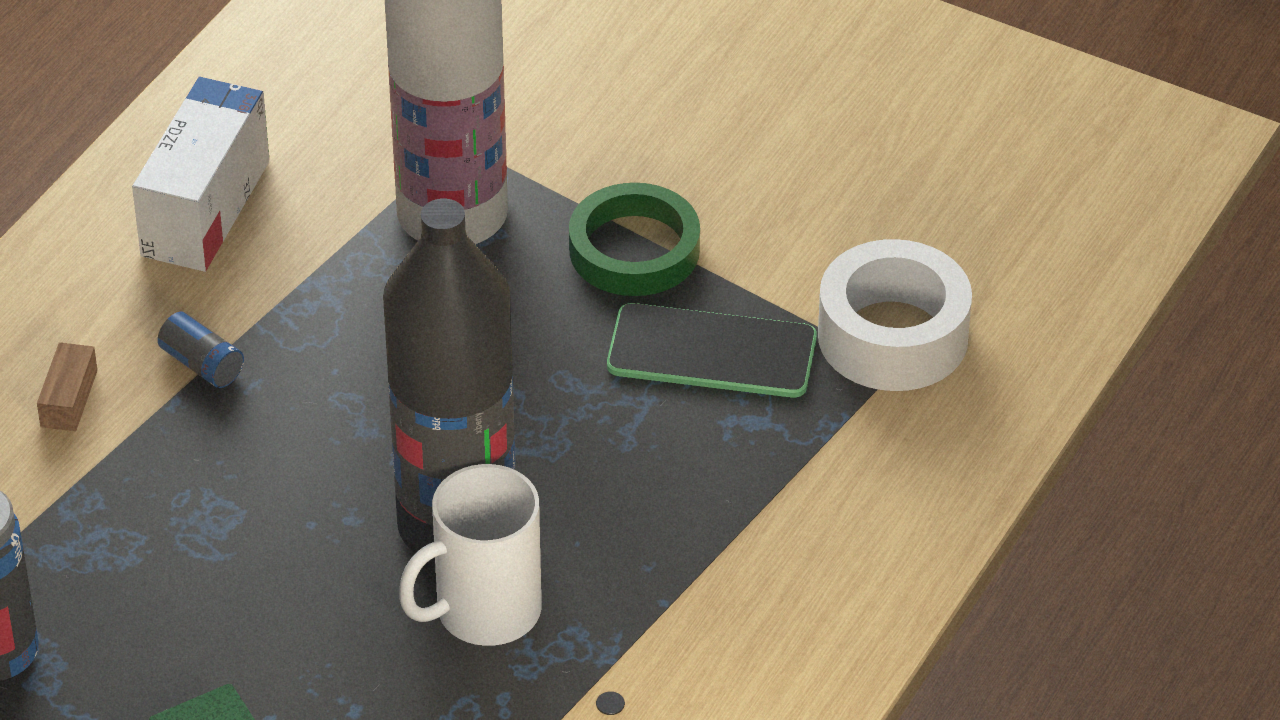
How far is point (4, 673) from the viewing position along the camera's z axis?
9.283 ft

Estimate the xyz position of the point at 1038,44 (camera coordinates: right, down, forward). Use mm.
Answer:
(329, -260, 3316)

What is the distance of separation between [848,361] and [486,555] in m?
0.382

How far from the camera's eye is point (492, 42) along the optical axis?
3.019m

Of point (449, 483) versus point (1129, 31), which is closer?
point (449, 483)

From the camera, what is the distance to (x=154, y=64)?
175.67 inches

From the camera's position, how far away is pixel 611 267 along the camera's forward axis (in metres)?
3.097

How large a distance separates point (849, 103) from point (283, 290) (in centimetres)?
49.6

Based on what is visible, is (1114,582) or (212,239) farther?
(1114,582)

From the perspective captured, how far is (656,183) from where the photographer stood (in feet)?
10.495

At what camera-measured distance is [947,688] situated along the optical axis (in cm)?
384.3

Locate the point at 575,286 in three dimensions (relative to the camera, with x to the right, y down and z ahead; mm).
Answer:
(-50, -57, 3116)

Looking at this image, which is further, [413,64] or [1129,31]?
[1129,31]

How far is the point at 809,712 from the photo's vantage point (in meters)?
2.824

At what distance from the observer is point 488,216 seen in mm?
3138

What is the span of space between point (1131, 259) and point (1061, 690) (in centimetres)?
80.5

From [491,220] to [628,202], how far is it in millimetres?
109
